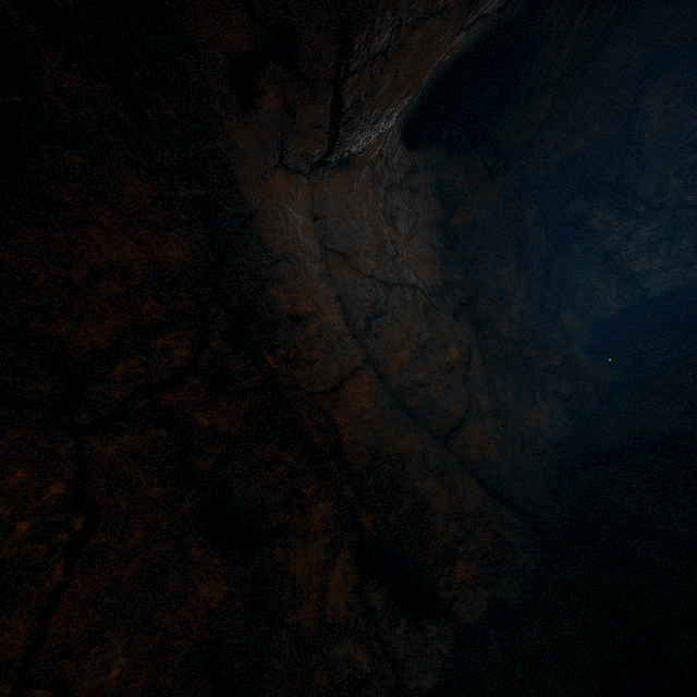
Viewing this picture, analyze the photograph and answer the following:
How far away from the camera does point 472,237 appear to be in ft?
22.4

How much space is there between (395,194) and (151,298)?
12.3 ft

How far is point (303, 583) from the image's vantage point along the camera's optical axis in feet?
9.30

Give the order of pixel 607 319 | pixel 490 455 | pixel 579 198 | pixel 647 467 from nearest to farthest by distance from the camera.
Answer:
pixel 647 467 → pixel 490 455 → pixel 579 198 → pixel 607 319

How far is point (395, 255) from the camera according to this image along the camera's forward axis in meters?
5.06

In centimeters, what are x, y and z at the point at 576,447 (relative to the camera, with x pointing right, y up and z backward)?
(284, -123, -434)

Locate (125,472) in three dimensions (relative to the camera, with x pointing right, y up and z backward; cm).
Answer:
(-155, -86, -242)

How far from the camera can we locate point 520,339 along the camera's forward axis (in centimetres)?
616

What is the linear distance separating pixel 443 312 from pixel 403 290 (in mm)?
761

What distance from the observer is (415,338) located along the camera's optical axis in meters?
4.74

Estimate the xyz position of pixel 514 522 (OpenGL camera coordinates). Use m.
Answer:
(1.64, -1.72, -3.45)

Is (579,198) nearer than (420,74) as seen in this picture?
No

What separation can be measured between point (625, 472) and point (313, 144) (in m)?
4.44

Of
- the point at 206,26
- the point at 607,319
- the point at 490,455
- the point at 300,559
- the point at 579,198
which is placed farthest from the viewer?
the point at 607,319

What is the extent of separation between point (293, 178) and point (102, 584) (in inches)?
149

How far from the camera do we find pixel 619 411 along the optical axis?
16.5 ft

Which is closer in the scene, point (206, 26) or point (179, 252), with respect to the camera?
point (206, 26)

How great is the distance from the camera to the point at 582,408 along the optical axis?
18.1ft

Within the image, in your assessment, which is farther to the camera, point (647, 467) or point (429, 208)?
point (429, 208)

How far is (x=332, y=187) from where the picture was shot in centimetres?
428

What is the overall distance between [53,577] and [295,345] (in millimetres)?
2419

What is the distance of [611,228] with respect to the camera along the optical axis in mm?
8898

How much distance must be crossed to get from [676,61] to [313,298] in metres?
8.67
